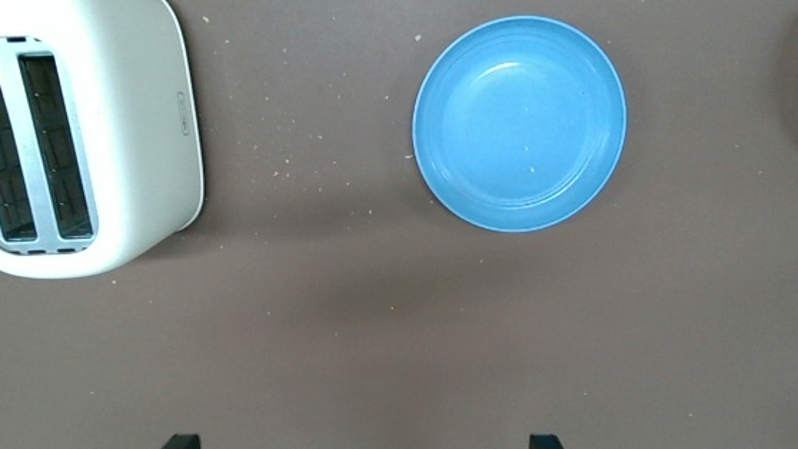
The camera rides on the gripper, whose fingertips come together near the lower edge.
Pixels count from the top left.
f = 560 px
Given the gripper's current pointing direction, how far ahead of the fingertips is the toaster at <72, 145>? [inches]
Around 10.2 inches forward.

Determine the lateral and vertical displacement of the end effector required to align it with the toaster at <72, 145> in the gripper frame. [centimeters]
Go 23.9 centimeters left and 10.9 centimeters up.

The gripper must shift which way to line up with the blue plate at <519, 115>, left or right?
Right, judging by the image.

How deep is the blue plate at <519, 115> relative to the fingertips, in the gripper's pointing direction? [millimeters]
It's 377 millimeters.

